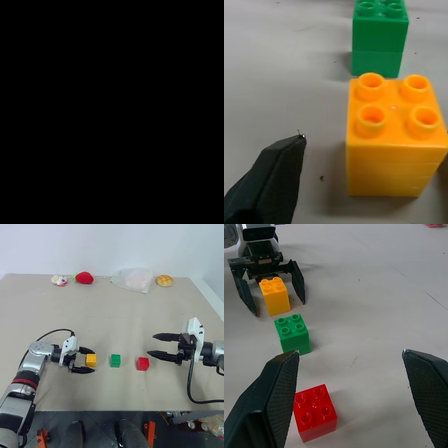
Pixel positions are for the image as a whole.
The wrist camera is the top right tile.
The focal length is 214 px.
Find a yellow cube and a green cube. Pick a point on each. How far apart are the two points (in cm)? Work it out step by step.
Yellow cube: at (397, 135), depth ≈ 6.7 cm
Green cube: at (379, 37), depth ≈ 12.2 cm
Difference in the image plane ≈ 5.5 cm
Depth difference = 12.2 − 6.7 = 5.5 cm
Total distance = √(difference in the image plane² + depth difference²) = √(5.5² + 5.5²) = 7.8 cm
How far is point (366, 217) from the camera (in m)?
0.08
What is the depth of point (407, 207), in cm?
8.7
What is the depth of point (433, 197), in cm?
9.0
